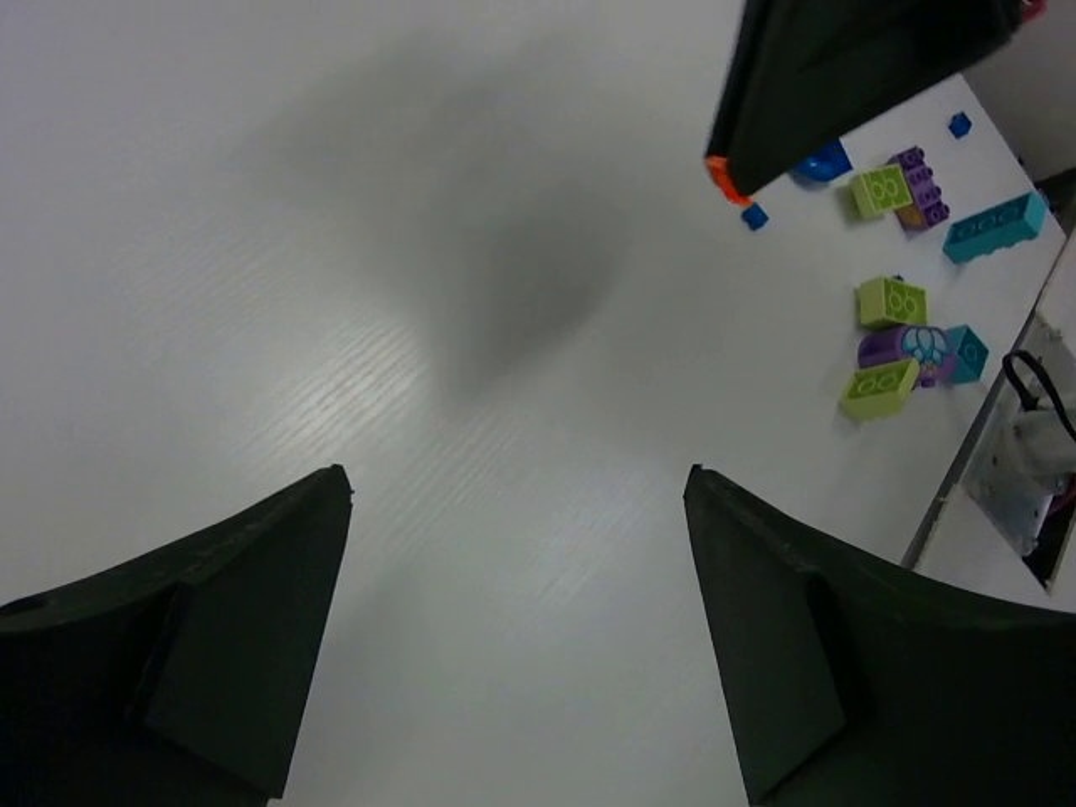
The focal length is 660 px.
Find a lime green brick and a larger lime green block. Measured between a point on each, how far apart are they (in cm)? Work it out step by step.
Lime green brick: pixel (876, 394), depth ≈ 44.1 cm
Larger lime green block: pixel (880, 189), depth ≈ 48.2 cm
Difference across the image ≈ 15.4 cm
Depth difference = 48.2 - 44.1 = 4.1 cm
Distance = √(difference across the image² + depth difference²) = √(15.4² + 4.1²) = 15.9 cm
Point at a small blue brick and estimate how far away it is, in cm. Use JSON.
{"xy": [752, 217], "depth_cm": 44.3}
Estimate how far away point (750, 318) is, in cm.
43.2
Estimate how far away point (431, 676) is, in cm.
30.7
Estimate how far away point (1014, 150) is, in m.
0.671
